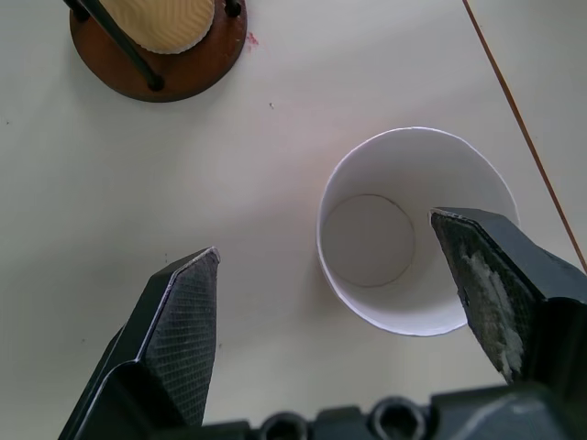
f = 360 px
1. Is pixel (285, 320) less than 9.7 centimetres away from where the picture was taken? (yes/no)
No
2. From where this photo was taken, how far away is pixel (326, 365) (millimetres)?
I'd estimate 195 millimetres.
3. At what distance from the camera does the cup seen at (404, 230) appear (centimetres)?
I'd say 21 centimetres.
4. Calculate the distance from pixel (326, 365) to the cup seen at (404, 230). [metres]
roughly 0.09 metres
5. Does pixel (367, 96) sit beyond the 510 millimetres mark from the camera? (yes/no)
No
